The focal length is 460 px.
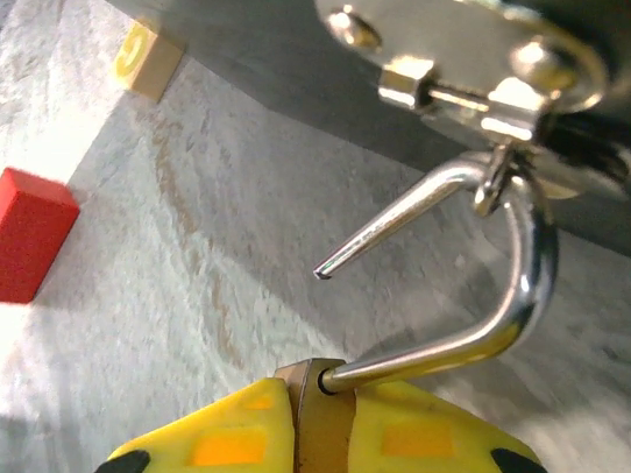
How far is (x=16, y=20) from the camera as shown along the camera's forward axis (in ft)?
1.213

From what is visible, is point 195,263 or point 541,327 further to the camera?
point 195,263

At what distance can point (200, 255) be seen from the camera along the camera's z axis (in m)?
0.162

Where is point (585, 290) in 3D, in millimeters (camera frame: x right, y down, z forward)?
(54, 11, 91)

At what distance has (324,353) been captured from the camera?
0.404ft

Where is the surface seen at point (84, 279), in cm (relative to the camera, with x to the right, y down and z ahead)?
(-10.5, 1.9, 20.6)

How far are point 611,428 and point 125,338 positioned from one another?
0.523 ft

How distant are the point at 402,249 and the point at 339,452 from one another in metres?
0.057

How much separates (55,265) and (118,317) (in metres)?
0.069

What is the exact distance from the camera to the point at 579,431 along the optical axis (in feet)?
0.282

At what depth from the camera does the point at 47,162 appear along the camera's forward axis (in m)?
0.264

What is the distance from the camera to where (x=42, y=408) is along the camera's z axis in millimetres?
203

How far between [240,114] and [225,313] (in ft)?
0.239

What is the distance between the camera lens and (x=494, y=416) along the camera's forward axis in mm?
95

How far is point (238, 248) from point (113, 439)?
87 mm

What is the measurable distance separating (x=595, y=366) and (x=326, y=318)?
0.063 metres

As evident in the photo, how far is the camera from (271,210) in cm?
14.6

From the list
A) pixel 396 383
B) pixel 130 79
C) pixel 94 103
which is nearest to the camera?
pixel 396 383

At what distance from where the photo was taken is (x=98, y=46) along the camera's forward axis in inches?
10.20

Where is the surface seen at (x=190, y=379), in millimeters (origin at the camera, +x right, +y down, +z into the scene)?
(-41, 47, 151)

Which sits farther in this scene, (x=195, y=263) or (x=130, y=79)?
(x=130, y=79)

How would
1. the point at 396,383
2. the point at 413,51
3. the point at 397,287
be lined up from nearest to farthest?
1. the point at 413,51
2. the point at 396,383
3. the point at 397,287

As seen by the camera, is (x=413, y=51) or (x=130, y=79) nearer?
(x=413, y=51)
